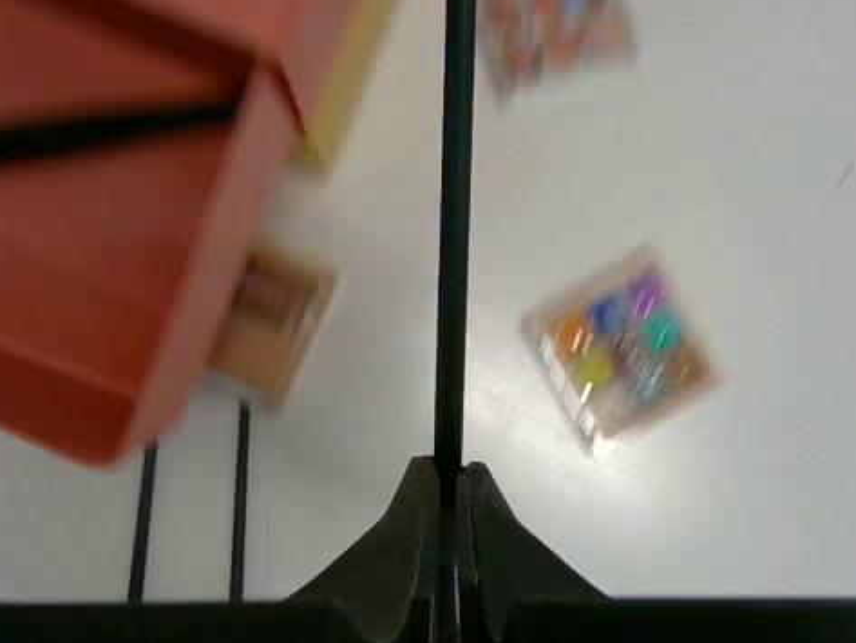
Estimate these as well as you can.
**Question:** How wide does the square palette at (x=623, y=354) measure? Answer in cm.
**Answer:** ~7.0 cm

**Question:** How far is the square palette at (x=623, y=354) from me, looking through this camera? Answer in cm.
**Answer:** ~32.8 cm

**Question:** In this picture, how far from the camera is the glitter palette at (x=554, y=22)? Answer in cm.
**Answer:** ~31.9 cm

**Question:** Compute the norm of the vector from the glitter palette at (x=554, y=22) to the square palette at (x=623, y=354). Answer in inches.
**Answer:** ~6.0 in

